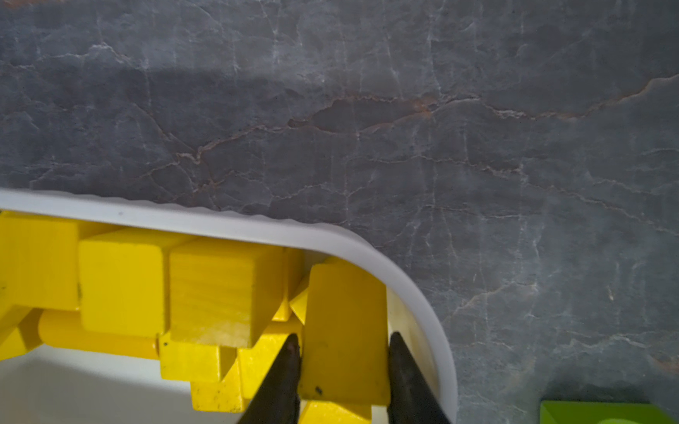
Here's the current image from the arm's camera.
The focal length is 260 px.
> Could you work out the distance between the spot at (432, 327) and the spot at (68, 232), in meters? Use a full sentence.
The real-world distance between the spot at (432, 327) and the spot at (68, 232) is approximately 0.119 meters.
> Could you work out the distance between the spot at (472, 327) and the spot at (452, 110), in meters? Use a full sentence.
The real-world distance between the spot at (472, 327) and the spot at (452, 110) is approximately 0.109 meters.
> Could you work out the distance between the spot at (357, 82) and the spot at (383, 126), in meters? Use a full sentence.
The real-world distance between the spot at (357, 82) and the spot at (383, 126) is approximately 0.025 meters.
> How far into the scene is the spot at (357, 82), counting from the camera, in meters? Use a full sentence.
The camera is separated from the spot at (357, 82) by 0.132 meters.
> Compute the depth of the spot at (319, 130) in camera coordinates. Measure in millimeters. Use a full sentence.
Along the camera's viewing axis, the spot at (319, 130) is 136 millimeters out.
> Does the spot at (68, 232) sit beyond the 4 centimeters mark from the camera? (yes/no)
Yes
